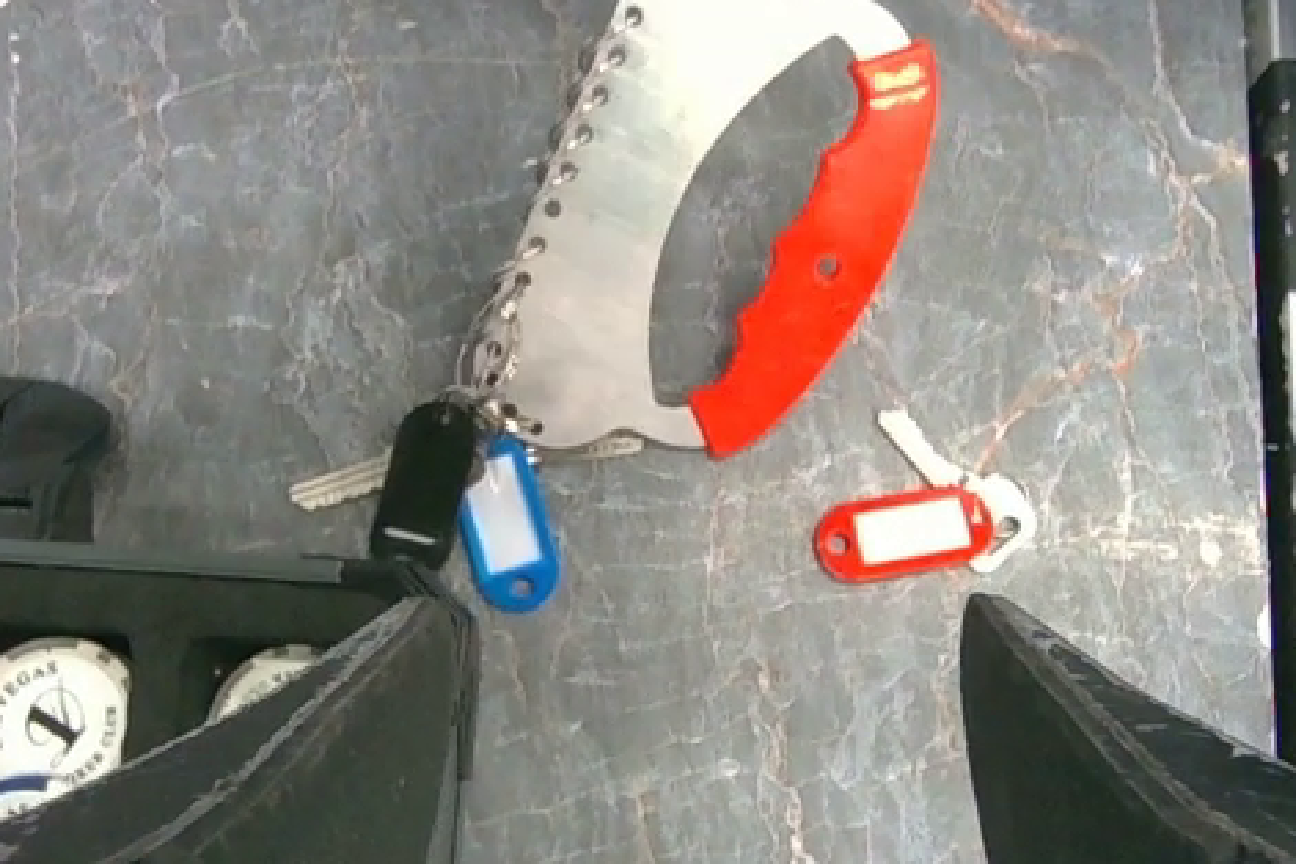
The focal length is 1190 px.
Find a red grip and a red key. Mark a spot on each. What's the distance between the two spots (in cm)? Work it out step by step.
Red grip: at (832, 251), depth ≈ 30.5 cm
Red key: at (898, 535), depth ≈ 32.4 cm
Gap in the image plane ≈ 7.6 cm
Depth gap = 32.4 − 30.5 = 1.9 cm
Straight-line distance = √(gap in the image plane² + depth gap²) = √(7.6² + 1.9²) = 7.8 cm
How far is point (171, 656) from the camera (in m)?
0.255
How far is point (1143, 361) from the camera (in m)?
0.345
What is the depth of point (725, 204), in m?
0.346
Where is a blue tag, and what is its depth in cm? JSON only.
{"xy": [507, 480], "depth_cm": 28.1}
